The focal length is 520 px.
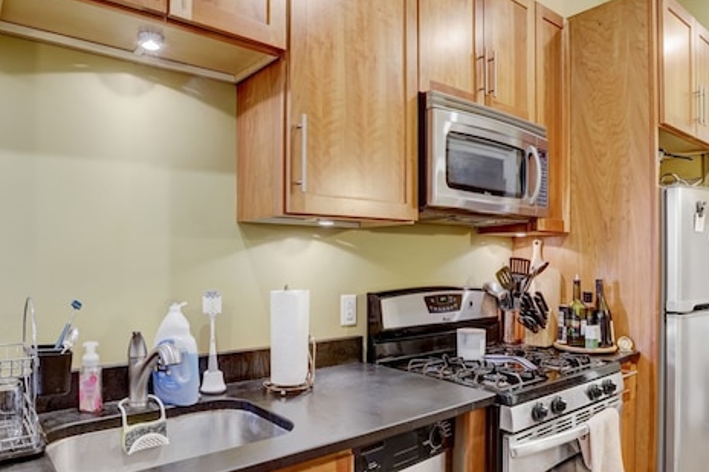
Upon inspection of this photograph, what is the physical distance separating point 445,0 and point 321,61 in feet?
2.13

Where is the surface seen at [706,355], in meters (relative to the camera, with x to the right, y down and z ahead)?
(1.60, 0.55, 2.35)

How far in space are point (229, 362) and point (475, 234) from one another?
4.56ft

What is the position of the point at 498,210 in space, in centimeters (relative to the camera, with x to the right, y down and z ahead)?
(55, -10, 198)

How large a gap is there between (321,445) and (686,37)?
2.62 m

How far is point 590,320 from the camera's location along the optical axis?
2355mm

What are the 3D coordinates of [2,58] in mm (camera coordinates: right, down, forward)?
(-893, -447, 1320)

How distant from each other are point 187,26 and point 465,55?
1074mm

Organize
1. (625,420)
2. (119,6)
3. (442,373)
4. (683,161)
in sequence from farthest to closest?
1. (683,161)
2. (625,420)
3. (442,373)
4. (119,6)

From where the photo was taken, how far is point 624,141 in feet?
7.72

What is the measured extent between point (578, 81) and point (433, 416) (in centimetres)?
188

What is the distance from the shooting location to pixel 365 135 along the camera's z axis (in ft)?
5.39

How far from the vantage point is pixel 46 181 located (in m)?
1.36

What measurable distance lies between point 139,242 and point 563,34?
2.12m

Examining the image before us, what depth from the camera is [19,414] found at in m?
1.17

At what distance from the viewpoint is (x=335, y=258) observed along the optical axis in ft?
6.44

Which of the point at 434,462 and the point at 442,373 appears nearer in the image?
the point at 434,462

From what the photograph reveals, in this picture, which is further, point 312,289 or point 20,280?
point 312,289

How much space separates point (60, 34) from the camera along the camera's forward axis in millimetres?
1364

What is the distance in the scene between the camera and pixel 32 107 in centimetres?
135

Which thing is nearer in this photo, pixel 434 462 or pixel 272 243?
pixel 434 462

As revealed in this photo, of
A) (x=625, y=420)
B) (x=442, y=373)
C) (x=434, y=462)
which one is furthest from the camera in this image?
(x=625, y=420)

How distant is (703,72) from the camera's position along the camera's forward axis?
2.73 meters
